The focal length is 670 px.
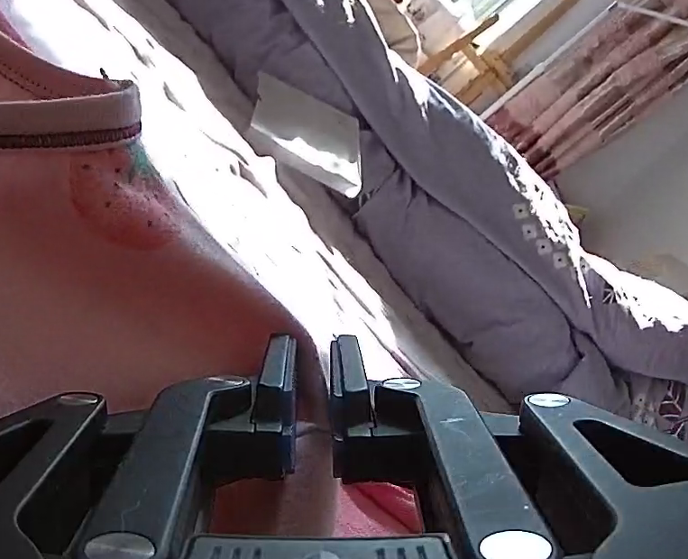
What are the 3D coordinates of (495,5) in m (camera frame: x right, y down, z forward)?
(0.655, -1.147, 2.654)

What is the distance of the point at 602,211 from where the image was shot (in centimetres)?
240.8

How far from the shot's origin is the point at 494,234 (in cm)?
87.3

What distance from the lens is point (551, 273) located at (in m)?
0.890

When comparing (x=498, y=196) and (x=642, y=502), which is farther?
(x=498, y=196)

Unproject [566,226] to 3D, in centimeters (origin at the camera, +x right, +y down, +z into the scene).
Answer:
(32.6, -7.1, 95.0)

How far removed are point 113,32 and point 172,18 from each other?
0.844ft

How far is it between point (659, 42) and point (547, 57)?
418 millimetres

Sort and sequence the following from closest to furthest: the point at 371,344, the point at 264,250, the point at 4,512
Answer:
the point at 4,512
the point at 264,250
the point at 371,344

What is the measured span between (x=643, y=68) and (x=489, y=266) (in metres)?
1.626

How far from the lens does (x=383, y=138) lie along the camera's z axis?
0.844 meters

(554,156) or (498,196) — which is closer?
(498,196)

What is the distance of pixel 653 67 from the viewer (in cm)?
207.3

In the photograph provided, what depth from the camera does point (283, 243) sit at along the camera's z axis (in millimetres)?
531

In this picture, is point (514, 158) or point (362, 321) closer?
point (362, 321)

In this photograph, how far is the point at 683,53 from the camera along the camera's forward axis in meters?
2.080

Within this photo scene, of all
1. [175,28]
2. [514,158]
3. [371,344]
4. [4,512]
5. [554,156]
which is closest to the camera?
[4,512]

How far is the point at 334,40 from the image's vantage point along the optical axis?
0.821 m

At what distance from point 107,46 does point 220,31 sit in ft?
1.146

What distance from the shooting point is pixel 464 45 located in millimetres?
2247

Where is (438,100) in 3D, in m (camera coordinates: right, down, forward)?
(0.134, -0.248, 0.916)

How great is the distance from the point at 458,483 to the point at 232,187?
454 mm

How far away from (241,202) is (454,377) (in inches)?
13.68
